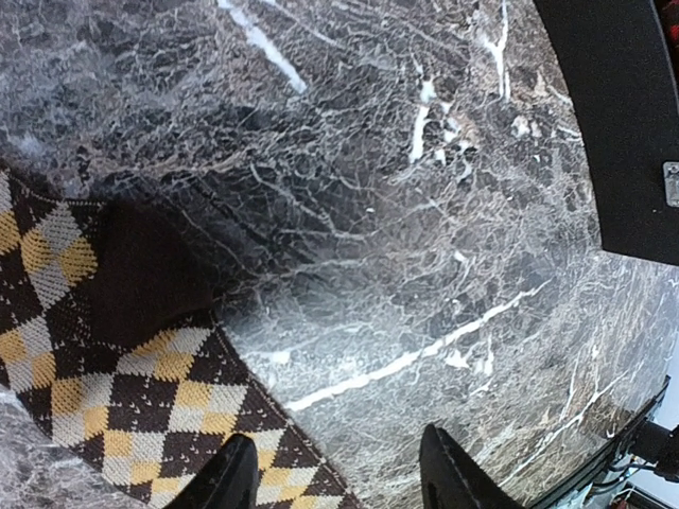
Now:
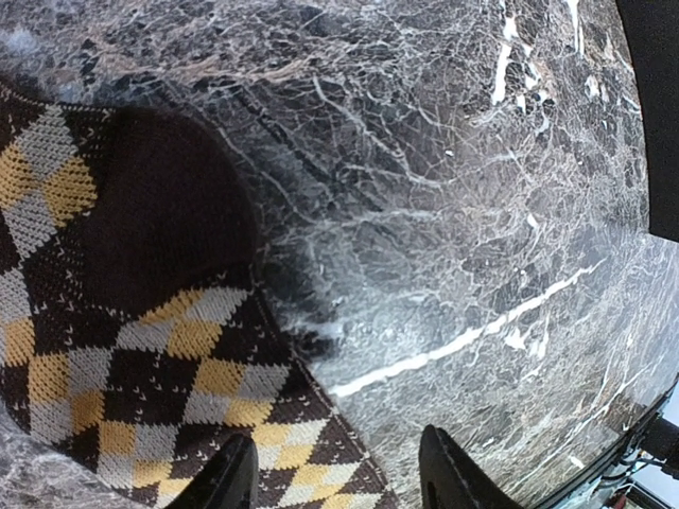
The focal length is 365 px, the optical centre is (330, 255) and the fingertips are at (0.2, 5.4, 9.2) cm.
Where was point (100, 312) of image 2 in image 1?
[103, 347]
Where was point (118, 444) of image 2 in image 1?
[118, 448]
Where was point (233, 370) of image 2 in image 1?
[204, 389]
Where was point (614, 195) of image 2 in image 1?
[554, 221]
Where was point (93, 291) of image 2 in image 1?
[98, 332]
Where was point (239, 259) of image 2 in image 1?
[199, 307]
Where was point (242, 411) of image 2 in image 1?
[213, 422]
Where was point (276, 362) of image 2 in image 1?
[236, 382]
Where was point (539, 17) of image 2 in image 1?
[459, 73]
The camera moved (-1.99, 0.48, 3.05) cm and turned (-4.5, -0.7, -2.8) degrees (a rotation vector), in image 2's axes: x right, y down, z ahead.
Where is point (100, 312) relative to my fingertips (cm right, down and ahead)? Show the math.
In image 1: (103, 347)
Lens distortion: too large to triangulate
Depth ≈ 7.7 cm
Right of the camera ≈ -5.6 cm
Down from the camera ≈ 1.4 cm
Offset = (right, down, depth) - fingertips = (-5.6, 1.4, 7.7) - (0.2, 5.4, 9.2) = (-5.8, -4.0, -1.5) cm
Is that point where the fingertips would close? no
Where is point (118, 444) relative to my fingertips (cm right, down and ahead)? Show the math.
In image 1: (118, 448)
Lens distortion: too large to triangulate
Depth ≈ 8.5 cm
Right of the camera ≈ -6.3 cm
Down from the camera ≈ 5.6 cm
Offset = (right, down, depth) - fingertips = (-6.3, 5.6, 8.5) - (0.2, 5.4, 9.2) = (-6.5, 0.2, -0.7) cm
Is that point where the fingertips would close? no
